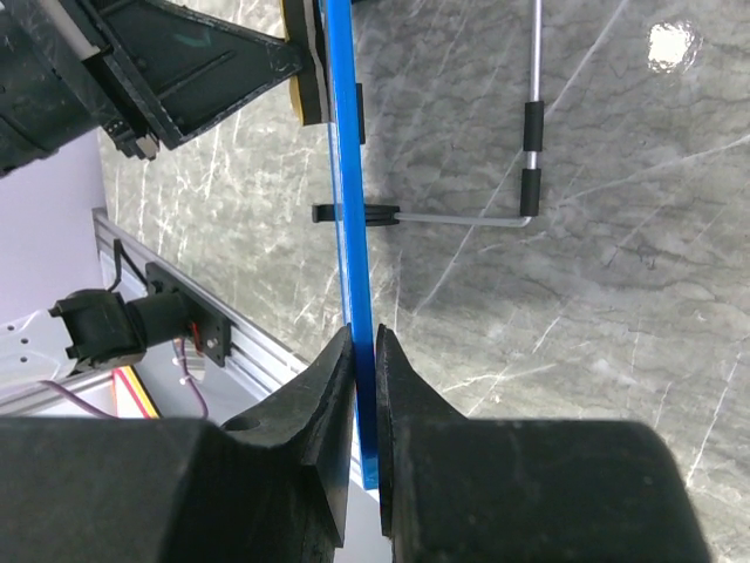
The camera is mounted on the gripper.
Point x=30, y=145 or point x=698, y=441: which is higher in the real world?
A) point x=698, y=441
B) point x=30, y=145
B)
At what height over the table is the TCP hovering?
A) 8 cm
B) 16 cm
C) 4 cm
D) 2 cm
B)
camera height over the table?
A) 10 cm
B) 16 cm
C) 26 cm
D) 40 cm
C)
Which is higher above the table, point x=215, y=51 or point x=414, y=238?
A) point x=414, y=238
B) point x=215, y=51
B)
